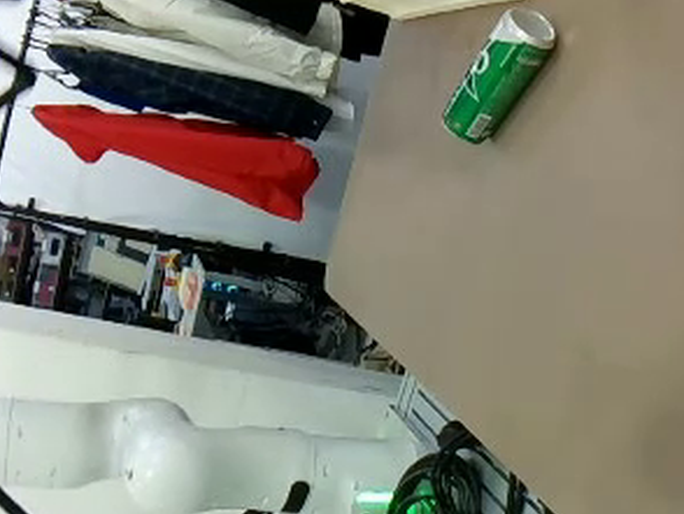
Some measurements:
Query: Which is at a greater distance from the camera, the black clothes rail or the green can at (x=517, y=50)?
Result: The black clothes rail.
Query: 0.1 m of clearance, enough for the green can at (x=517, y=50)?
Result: Yes.
